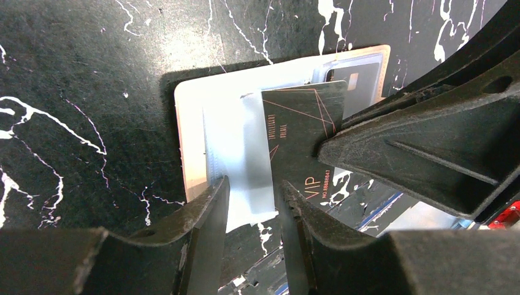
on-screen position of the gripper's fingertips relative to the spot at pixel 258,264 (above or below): Above
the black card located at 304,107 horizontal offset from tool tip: Right 2.8 centimetres
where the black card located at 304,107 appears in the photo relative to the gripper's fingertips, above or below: Above
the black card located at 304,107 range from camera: 14.0 centimetres
